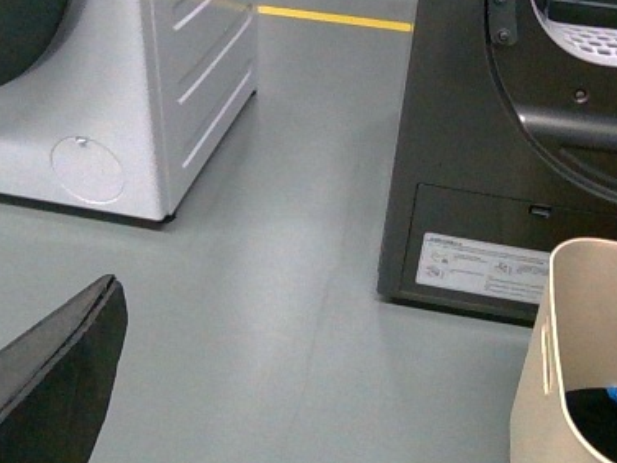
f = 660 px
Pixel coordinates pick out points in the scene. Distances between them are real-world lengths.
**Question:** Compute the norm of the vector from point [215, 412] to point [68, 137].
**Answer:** 17.2 inches

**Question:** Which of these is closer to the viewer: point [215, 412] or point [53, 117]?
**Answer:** Point [215, 412]

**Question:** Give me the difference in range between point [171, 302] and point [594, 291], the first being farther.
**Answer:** 9.1 inches

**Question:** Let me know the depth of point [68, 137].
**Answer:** 35.6 inches

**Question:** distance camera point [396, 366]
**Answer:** 31.1 inches

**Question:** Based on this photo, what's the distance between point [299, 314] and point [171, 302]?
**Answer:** 6.6 inches

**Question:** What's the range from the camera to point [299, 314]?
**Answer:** 33.8 inches

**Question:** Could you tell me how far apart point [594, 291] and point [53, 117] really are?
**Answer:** 27.8 inches

